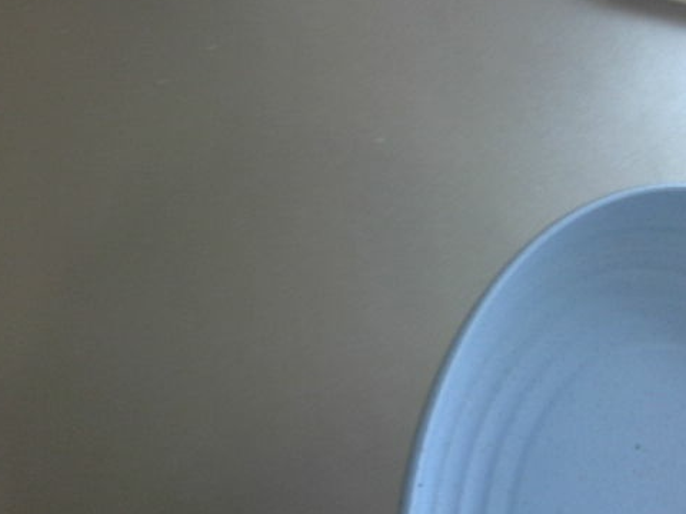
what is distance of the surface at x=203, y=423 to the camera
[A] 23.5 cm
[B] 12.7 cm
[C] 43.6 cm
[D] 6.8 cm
A
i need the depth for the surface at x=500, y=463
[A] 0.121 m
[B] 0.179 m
B
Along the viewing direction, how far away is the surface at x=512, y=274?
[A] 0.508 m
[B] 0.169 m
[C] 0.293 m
B
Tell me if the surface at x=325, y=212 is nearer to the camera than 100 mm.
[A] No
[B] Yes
A
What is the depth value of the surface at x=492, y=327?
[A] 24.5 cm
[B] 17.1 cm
B
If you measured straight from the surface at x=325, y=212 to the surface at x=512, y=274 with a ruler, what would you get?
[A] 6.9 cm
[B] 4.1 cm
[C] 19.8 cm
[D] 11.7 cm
D
